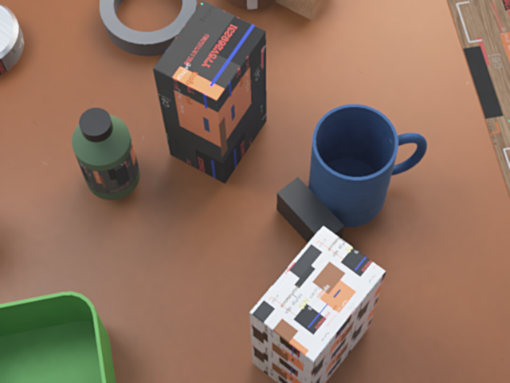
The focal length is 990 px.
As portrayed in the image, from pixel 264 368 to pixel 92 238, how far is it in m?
0.223

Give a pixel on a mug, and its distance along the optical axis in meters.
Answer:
[357, 154], 1.010 meters

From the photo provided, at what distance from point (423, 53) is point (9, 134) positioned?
0.455 m

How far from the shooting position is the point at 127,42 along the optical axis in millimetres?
1064

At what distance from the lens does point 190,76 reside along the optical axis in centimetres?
87.2

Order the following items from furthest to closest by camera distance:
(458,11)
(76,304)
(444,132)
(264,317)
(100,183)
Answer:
(458,11) > (444,132) > (100,183) > (76,304) > (264,317)

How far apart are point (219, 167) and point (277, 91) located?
5.03 inches

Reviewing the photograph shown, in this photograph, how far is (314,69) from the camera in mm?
1072

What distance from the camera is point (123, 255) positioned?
984 millimetres

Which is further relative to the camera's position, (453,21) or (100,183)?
(453,21)

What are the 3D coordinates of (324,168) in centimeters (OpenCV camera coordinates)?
(6.4, -2.1, 90.0)

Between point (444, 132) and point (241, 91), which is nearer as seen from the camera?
point (241, 91)

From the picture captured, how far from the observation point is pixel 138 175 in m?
1.010

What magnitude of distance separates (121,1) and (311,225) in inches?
14.10

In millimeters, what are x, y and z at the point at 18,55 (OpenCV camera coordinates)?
(-257, -148, 1073)

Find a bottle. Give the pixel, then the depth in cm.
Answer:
(105,155), 93.2 cm

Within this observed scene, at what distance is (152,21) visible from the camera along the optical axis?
1.101 m

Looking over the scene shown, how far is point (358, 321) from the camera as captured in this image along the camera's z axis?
2.792ft

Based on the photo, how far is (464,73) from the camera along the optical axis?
106.7 centimetres
